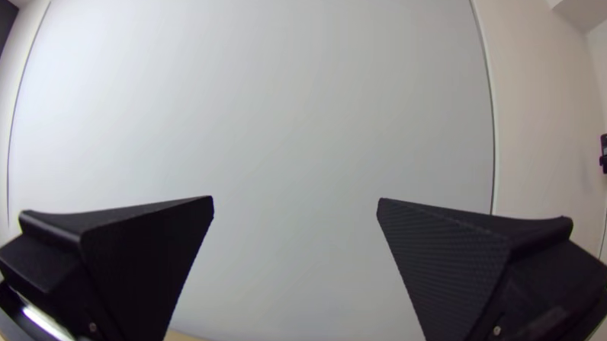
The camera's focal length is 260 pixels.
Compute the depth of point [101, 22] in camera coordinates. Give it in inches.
23.5 in
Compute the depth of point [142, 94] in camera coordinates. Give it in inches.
23.1 in
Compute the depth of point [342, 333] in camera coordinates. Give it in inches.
23.0 in
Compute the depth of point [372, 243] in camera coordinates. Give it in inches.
23.2 in
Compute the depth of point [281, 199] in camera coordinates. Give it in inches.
23.1 in
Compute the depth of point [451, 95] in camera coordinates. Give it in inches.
23.1 in
